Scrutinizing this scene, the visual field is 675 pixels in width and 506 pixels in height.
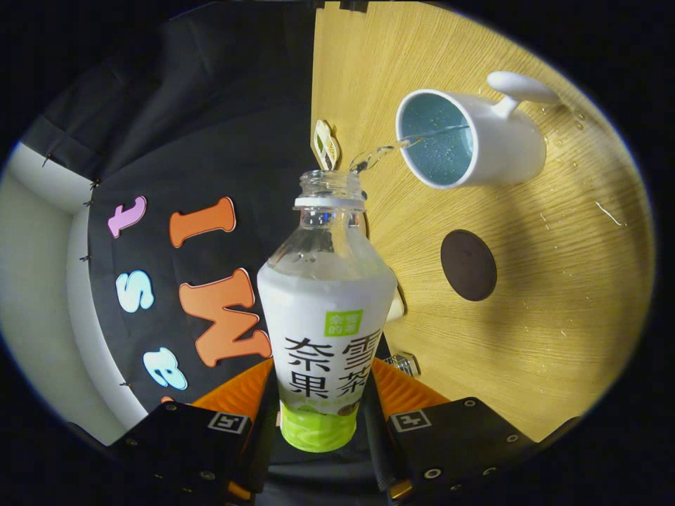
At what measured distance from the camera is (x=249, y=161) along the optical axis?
2.728 ft

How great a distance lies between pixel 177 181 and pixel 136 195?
0.271 meters

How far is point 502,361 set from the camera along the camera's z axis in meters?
0.235

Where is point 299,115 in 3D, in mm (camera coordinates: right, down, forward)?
(-161, -744, 891)

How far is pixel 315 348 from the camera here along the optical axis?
0.277 feet

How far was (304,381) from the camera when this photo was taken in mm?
92

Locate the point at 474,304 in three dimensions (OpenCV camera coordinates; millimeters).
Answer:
(202, 83, 288)

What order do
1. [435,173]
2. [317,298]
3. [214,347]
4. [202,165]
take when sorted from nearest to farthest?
[317,298], [435,173], [214,347], [202,165]

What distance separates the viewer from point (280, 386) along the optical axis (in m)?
0.103

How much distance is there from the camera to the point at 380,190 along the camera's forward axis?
440 millimetres

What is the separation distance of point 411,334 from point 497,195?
0.415 m

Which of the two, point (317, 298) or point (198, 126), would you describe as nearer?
point (317, 298)

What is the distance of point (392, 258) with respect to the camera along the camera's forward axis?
0.486 meters

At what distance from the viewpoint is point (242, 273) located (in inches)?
29.08

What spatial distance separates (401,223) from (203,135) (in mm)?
1052

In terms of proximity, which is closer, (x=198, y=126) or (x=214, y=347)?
(x=214, y=347)

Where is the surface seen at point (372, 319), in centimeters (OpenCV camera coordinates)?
(1.4, 3.0, 8.8)

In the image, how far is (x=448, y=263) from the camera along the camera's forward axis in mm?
319

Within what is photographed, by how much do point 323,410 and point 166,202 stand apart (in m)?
1.056

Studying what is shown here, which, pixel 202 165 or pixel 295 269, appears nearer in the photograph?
pixel 295 269

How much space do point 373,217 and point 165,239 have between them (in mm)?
804

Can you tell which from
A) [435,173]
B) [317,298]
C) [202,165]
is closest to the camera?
[317,298]

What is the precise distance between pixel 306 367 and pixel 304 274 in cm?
4.8
